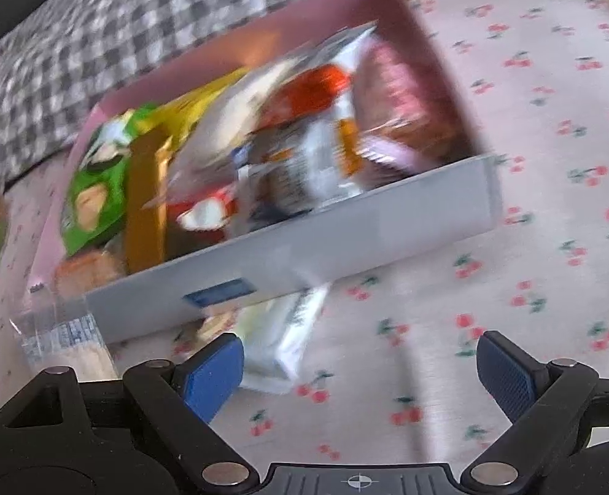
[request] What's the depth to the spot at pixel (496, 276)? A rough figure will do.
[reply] 185 mm, roughly.
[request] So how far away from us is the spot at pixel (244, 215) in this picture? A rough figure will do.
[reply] Depth: 187 mm.
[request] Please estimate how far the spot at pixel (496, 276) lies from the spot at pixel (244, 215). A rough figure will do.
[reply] Close to 110 mm.
